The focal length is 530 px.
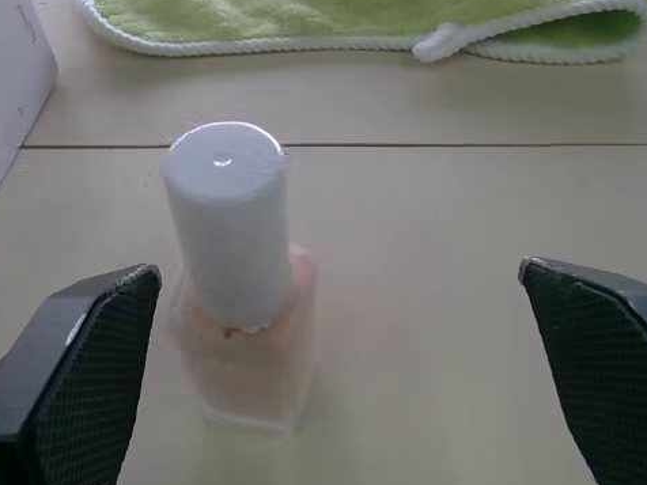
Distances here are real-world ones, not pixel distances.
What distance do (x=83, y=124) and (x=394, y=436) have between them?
20.8 centimetres

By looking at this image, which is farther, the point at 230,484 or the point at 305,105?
the point at 305,105

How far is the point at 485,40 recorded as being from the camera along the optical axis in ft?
0.95

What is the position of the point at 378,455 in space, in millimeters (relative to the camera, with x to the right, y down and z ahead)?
(17, 66, 167)

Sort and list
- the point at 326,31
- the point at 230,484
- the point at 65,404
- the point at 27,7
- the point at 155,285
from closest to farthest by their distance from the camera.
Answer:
1. the point at 65,404
2. the point at 155,285
3. the point at 230,484
4. the point at 27,7
5. the point at 326,31

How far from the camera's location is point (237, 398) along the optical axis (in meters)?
0.16

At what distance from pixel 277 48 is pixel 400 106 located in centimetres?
7.7

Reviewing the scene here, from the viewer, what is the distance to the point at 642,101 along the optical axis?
27.8cm

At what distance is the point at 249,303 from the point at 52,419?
0.06 meters

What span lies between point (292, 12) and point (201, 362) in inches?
8.90

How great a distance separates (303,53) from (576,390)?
24.6 centimetres

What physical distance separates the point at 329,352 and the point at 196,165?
0.11 m

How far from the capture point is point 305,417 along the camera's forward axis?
174 mm

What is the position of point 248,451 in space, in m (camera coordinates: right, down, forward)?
(-0.024, 0.066, 0.166)

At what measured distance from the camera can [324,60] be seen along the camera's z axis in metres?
0.29

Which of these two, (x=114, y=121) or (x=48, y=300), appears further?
(x=114, y=121)

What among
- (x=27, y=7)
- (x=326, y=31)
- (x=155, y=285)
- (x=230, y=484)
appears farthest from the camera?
(x=326, y=31)

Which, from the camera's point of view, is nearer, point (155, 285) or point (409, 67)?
point (155, 285)

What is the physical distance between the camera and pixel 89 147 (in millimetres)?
251

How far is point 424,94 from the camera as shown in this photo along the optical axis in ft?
0.90

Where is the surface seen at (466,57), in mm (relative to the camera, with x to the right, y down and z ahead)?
(78, -101, 293)

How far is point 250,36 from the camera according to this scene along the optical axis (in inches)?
11.38

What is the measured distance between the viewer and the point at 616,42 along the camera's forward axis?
29.1cm
